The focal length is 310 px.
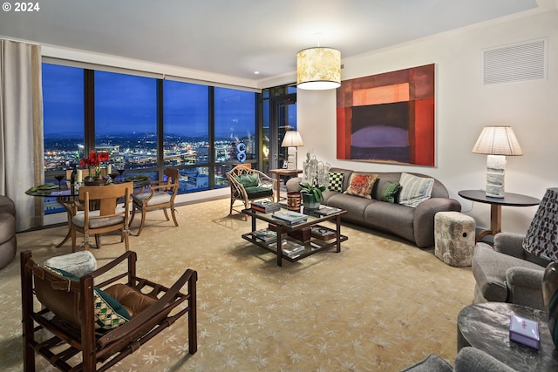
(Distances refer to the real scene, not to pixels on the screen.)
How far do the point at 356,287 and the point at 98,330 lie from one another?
204 centimetres

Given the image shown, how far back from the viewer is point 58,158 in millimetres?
5125

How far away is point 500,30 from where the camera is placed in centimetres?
372

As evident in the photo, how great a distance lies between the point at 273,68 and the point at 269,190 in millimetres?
2527

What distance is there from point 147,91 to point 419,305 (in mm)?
5968

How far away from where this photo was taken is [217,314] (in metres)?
2.37

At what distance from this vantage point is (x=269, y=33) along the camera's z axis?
4.06 m

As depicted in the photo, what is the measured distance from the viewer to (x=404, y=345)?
6.53 feet

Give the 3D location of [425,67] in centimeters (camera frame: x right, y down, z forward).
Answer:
(213, -172, 444)

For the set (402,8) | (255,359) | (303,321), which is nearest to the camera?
(255,359)

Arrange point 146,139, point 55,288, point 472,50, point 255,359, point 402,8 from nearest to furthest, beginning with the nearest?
point 55,288 < point 255,359 < point 402,8 < point 472,50 < point 146,139

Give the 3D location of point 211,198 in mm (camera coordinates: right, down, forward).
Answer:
(-1533, 277, 6949)

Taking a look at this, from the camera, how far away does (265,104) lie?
24.9ft

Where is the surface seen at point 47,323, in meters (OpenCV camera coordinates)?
(-1.17, 0.70, 1.55)

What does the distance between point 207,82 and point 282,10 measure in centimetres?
366

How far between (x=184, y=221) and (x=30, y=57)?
324cm

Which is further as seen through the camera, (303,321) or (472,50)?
(472,50)

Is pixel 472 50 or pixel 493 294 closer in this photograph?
pixel 493 294

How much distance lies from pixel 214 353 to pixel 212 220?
323 centimetres

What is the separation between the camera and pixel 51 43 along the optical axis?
4570 millimetres

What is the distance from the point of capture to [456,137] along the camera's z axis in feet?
13.8

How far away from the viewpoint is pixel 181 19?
3.61 metres

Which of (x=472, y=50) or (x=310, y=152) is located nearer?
(x=472, y=50)
